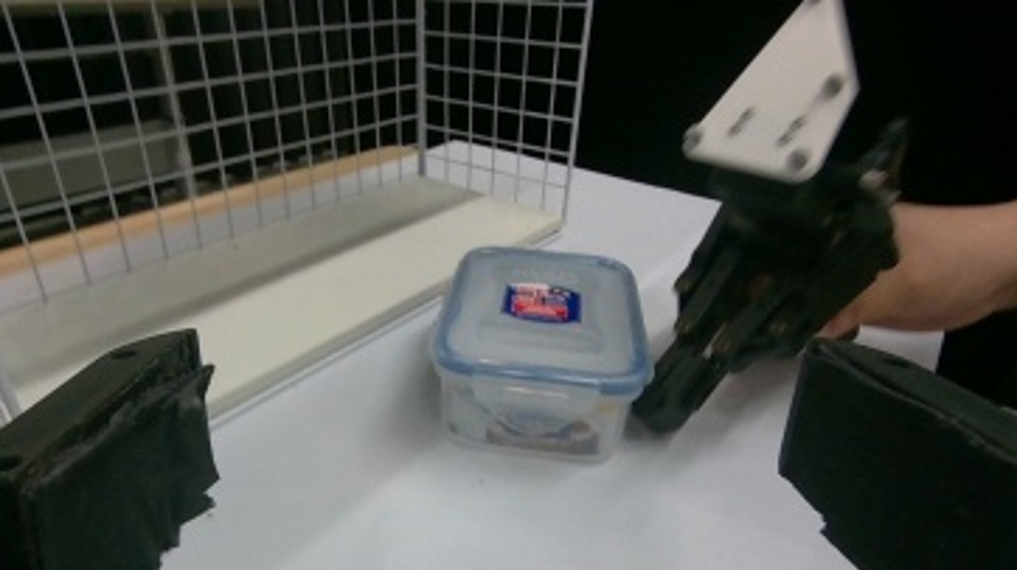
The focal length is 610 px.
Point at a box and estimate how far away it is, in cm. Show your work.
Location: (543, 343)
Endpoints: (434, 337), (652, 366)
Size in pixels = √((652 - 434)² + (366 - 337)²) = 220 px
Real size ≈ 9.1 cm
Depth = focal length · real size / size in pixels = 610 · 9.1 / 220 = 25.2 cm
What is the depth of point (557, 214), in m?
0.492
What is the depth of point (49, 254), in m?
0.412
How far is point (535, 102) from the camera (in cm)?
72.2
